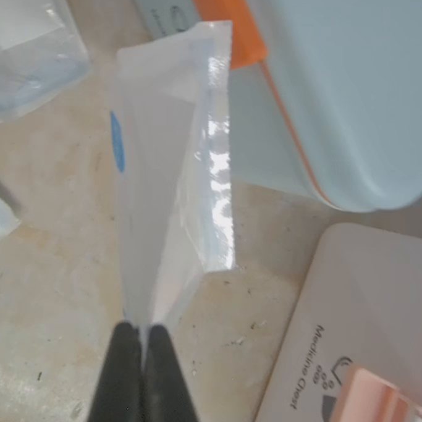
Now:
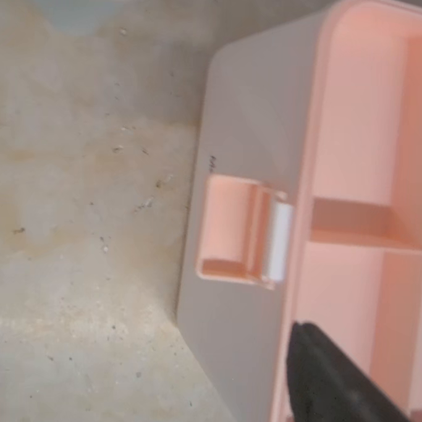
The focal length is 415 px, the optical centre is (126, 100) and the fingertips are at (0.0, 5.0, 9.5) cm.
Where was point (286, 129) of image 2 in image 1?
out of view
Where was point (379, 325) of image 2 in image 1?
out of view
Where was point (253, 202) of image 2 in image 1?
[386, 403]
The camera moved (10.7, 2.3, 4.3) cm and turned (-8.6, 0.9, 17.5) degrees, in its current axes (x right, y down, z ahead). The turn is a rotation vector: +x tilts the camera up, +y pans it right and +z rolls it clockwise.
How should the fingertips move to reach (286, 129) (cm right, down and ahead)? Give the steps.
In image 1: out of view, so can't triangulate
Depth by eye ≈ 19.0 cm
Right of the camera = (x − centre x) × depth / focal length = (286 − 126) × 19.0 / 415 = 7.3 cm
Down from the camera = (y − centre y) × depth / focal length = (129 − 100) × 19.0 / 415 = 1.3 cm
Offset = (right, down, depth) − fingertips = (7.3, 1.3, 19.0) − (0.0, 5.0, 9.5) = (7.3, -3.7, 9.5) cm
Is that point where the fingertips would close? no
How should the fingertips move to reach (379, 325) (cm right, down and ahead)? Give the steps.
In image 1: out of view, so can't triangulate
Depth by eye ≈ 22.9 cm
Right of the camera ≈ 13.9 cm
Down from the camera ≈ 11.6 cm
Offset = (right, down, depth) − fingertips = (13.9, 11.6, 22.9) − (0.0, 5.0, 9.5) = (13.9, 6.6, 13.4) cm
Is that point where the fingertips would close? no
